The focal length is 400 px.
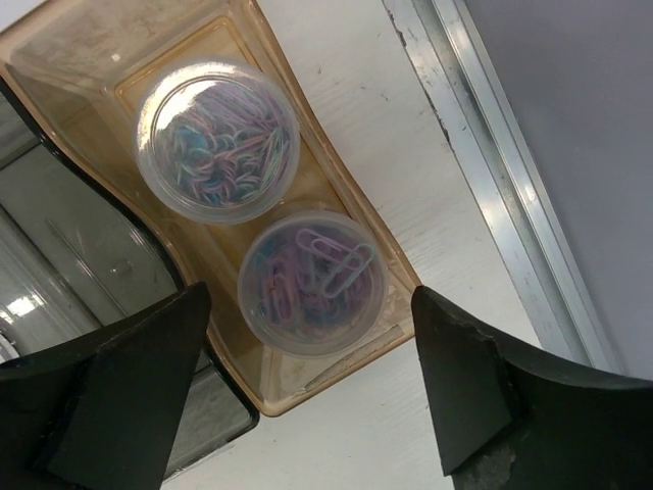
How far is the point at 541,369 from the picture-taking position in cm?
7.5

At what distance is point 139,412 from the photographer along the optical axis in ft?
0.319

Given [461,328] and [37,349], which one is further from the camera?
[37,349]

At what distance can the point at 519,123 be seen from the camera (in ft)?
0.773

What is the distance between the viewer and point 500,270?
0.222 metres

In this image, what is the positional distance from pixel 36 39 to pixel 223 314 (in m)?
0.137

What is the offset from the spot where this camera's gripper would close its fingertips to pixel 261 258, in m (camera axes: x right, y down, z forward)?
(-0.019, -0.014, 0.008)

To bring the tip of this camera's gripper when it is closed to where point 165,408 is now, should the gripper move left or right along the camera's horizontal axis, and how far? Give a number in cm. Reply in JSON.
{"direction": "left", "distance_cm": 4.0}

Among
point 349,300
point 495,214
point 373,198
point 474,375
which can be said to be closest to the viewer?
point 474,375

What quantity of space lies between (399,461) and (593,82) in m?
0.231

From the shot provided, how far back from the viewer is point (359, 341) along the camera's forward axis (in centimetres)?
15.8

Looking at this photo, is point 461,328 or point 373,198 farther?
point 373,198

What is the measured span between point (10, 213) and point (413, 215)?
202mm

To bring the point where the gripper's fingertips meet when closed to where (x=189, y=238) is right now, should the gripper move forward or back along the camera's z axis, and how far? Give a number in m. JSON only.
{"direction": "forward", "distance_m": 0.034}

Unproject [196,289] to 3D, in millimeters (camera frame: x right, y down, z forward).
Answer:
(-46, 14, 141)

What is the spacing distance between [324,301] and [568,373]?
10.0 cm

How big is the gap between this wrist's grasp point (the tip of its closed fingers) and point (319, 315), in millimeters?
17

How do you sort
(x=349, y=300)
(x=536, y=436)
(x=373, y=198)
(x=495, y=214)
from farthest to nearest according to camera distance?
(x=495, y=214) → (x=373, y=198) → (x=349, y=300) → (x=536, y=436)

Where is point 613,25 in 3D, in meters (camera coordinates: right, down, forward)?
(0.112, -0.088, 0.154)

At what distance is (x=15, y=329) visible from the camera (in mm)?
208

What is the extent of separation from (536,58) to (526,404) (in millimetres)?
194

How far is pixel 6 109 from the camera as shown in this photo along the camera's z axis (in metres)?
0.170

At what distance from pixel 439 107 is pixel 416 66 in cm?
2.4

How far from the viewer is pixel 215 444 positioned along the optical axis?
0.525 feet

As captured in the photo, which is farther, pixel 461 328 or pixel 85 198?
pixel 85 198

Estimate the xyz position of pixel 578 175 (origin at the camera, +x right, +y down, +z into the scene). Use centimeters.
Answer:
(13.8, -4.2, 21.8)

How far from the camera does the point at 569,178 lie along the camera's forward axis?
22.5 cm
